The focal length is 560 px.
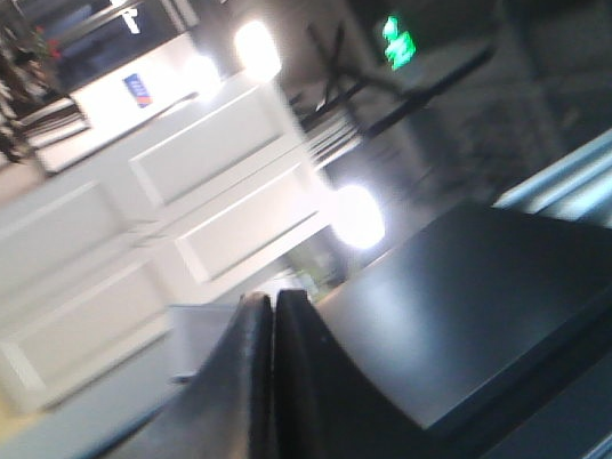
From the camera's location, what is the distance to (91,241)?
1.974m

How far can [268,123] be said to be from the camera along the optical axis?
6.766 feet

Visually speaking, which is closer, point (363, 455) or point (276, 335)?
point (363, 455)

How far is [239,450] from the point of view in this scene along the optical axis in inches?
2.51

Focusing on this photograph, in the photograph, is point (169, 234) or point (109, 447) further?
point (169, 234)

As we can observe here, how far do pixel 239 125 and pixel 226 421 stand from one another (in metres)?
2.031

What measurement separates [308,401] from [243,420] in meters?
0.010

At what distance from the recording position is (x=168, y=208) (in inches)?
78.92

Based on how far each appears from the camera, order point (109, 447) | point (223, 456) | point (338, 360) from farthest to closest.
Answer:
point (109, 447) → point (338, 360) → point (223, 456)

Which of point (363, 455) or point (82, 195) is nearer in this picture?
point (363, 455)

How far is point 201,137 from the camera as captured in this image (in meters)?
2.019

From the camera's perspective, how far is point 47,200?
193.9 cm

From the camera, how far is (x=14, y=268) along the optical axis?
1941 millimetres

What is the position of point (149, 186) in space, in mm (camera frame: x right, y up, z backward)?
(-560, 152, -1980)

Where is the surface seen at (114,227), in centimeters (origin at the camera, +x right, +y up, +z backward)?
(-68.6, 0.6, -199.8)

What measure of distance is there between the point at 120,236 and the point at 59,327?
37.6 cm

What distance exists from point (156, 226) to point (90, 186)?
27.5 cm

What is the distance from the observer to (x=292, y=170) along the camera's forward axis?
2.111 metres

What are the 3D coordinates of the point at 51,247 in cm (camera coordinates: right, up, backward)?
(-89.8, -6.3, -196.4)

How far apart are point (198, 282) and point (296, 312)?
2000 millimetres

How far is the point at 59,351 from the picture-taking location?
6.582ft

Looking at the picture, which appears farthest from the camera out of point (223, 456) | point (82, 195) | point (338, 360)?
point (82, 195)

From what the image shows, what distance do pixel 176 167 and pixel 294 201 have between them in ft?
1.507
